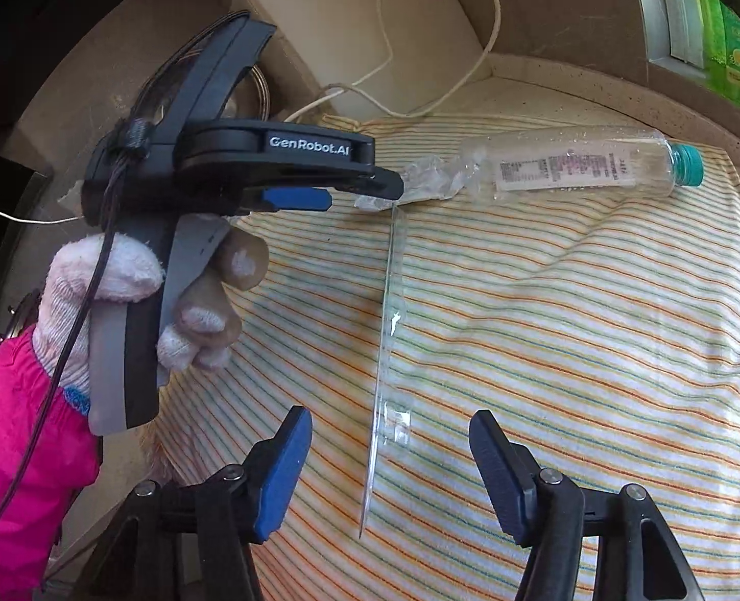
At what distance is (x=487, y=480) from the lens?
3.31 inches

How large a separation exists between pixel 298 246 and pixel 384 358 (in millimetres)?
160

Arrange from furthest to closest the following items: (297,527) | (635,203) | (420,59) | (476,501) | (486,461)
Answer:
(420,59) > (635,203) > (297,527) > (476,501) > (486,461)

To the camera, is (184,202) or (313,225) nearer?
(184,202)

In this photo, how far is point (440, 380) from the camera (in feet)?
0.507

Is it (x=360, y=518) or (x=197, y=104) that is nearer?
(x=197, y=104)

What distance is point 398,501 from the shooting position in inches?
4.88

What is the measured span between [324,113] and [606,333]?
0.423m

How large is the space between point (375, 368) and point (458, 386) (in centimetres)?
5.4

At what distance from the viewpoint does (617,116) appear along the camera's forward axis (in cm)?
24.7

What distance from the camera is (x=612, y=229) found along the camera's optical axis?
0.523 ft

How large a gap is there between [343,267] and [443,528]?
197 mm

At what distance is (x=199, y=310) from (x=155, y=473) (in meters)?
0.259

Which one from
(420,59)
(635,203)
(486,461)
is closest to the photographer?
(486,461)

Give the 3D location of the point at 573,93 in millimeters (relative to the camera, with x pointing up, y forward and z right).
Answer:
(302, 300, 276)

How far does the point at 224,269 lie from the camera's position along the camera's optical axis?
0.141m

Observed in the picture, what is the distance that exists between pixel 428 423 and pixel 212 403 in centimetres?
18.3

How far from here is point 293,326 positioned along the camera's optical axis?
23.6 cm

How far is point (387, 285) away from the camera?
8.60 inches

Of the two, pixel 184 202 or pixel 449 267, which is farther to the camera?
pixel 449 267

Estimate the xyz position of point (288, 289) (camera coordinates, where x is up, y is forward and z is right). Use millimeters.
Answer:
(10, 261, -69)

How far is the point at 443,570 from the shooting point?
3.74 inches

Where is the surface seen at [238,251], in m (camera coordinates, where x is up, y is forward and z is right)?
(0.024, 0.140, -0.063)
